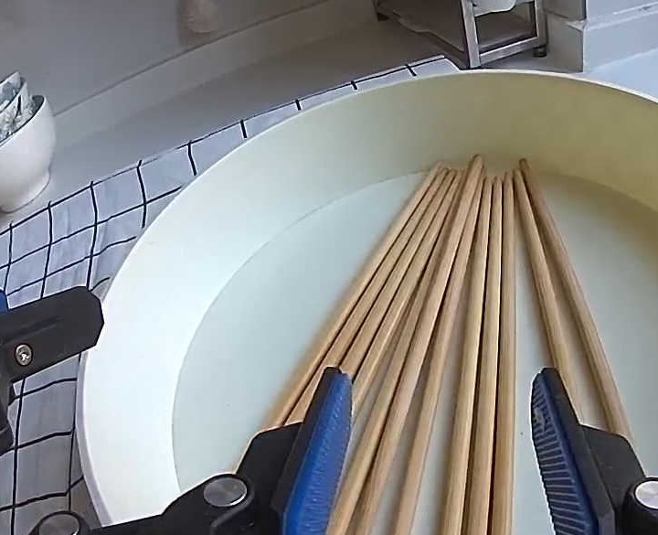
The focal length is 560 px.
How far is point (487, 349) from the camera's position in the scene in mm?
223

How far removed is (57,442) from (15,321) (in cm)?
19.2

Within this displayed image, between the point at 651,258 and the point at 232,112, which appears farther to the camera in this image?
the point at 232,112

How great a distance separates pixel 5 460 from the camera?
289mm

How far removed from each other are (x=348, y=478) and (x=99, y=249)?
0.30 m

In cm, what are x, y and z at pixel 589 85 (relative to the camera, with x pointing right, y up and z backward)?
(13.0, 9.4, -25.4)

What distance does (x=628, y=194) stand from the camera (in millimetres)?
266

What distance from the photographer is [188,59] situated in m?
0.59

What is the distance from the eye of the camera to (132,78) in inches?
22.92

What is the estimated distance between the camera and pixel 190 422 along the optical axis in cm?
24.6

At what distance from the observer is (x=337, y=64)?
54.2 centimetres

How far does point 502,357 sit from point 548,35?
0.35m

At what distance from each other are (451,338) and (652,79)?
1.060 ft

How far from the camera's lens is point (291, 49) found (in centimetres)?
60.9

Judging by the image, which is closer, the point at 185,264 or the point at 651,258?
the point at 651,258

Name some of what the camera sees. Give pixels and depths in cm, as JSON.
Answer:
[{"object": "wooden chopsticks", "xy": [465, 367], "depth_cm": 22.0}]

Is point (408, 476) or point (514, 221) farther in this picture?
point (514, 221)

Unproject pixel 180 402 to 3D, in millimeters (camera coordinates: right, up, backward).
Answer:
(-72, -63, -256)
